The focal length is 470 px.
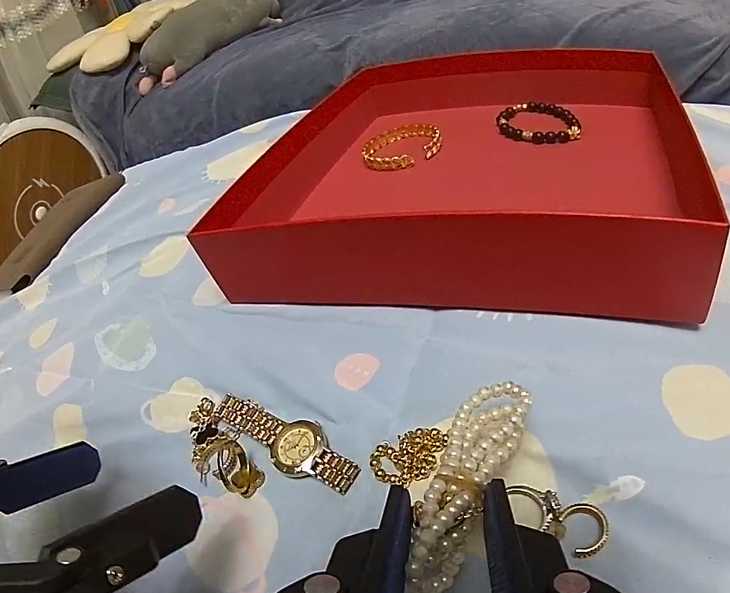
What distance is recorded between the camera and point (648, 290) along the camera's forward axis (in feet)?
0.495

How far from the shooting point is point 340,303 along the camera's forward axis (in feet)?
0.733

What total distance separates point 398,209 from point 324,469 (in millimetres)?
163

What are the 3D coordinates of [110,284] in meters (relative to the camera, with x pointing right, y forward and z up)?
(-0.204, 0.336, 0.017)

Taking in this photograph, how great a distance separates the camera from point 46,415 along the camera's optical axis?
248 mm

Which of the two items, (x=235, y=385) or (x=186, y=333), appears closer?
(x=235, y=385)

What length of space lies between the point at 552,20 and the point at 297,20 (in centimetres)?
69.6

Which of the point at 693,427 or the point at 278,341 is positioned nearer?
the point at 693,427

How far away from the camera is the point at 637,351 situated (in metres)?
0.156

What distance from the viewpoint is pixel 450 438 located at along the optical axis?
140 millimetres

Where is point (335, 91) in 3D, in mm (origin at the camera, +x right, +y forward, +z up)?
(-28, 344, 161)

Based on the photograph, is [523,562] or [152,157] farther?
[152,157]

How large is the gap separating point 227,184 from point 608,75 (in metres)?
0.317

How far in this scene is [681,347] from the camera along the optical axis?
5.92 inches

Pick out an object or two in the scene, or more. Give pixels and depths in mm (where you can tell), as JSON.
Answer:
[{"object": "multi-strand pearl bracelet", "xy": [453, 499]}, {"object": "gold watch", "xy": [296, 447], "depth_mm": 170}, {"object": "dark bead bracelet", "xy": [536, 123]}, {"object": "red tray", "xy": [467, 261], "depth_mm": 177}, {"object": "gold bangle", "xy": [401, 143]}]

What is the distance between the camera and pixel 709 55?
54.5 centimetres

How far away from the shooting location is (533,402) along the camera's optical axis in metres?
0.156
